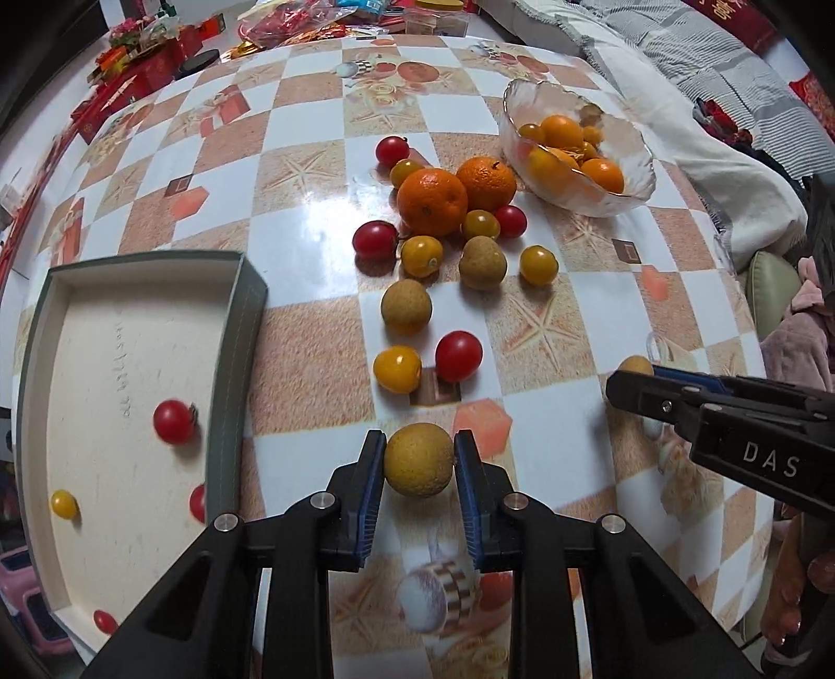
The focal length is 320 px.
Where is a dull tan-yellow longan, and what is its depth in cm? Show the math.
Location: (419, 460)
Opposite edges: (418, 422), (418, 498)
Size in the image = 498 - 422 = 76 px
Physical size ≈ 2.7 cm
Distance from the camera = focal length * physical size / size in the image = 320 * 2.7 / 76 = 11.4 cm
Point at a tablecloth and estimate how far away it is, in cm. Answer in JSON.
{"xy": [313, 173], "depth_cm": 18.3}
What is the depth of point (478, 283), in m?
0.16
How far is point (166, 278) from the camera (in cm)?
14.3
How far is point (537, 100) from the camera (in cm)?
18.5
